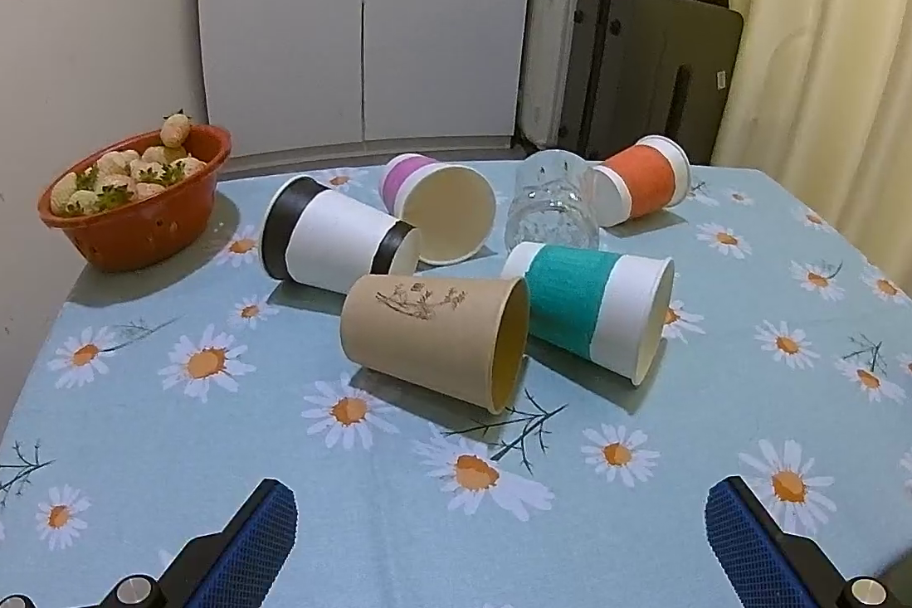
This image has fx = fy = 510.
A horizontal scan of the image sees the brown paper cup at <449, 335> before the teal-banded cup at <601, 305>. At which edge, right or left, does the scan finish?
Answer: Right.
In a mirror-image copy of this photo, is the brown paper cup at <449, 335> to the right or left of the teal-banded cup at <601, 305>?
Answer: Right.
